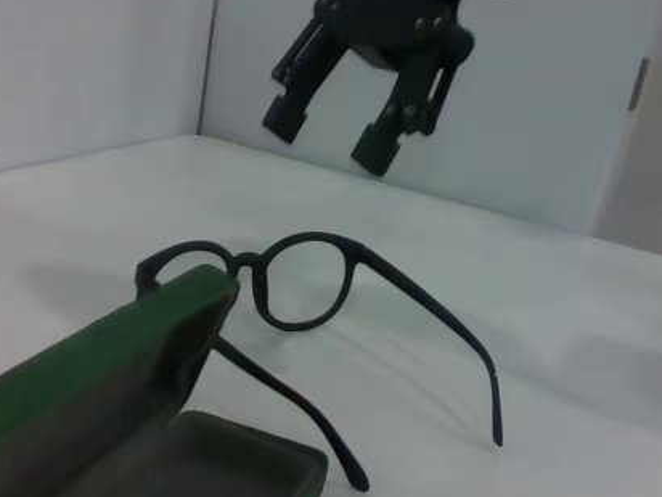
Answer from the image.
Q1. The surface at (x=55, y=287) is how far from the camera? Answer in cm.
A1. 53.4 cm.

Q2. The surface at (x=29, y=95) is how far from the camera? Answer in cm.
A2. 70.6 cm.

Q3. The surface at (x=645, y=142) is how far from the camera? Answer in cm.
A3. 174.9 cm.

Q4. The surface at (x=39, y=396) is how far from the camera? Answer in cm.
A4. 25.6 cm.

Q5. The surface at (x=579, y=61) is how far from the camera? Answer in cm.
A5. 84.0 cm.

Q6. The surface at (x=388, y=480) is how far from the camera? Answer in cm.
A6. 40.1 cm.

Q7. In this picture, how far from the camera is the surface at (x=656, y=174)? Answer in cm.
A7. 177.4 cm.

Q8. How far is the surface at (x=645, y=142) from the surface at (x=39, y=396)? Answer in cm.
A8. 163.4 cm.

